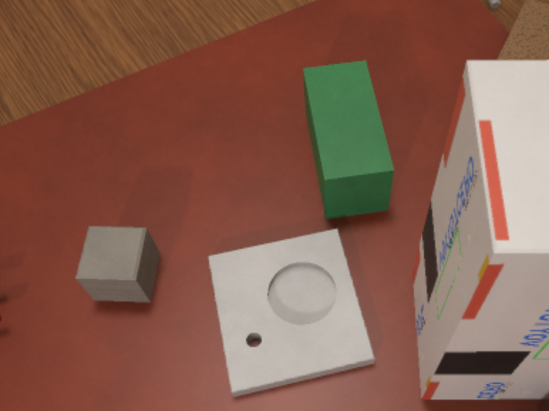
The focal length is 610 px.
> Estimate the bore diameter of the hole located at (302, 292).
Roughly 1.4 inches
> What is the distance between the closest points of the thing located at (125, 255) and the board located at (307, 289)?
Roughly 1.1 inches
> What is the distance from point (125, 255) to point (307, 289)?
Roughly 3.7 inches
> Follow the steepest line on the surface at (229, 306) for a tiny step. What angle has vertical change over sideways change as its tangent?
Roughly 0°
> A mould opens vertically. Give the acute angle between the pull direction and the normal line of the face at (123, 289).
Roughly 90°
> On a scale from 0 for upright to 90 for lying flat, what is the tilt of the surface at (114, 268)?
Roughly 89°
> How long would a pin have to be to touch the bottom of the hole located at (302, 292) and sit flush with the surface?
Roughly 0.2 inches
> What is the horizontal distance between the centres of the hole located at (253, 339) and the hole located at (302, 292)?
Roughly 1.4 inches
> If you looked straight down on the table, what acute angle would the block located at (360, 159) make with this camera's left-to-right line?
Roughly 83°
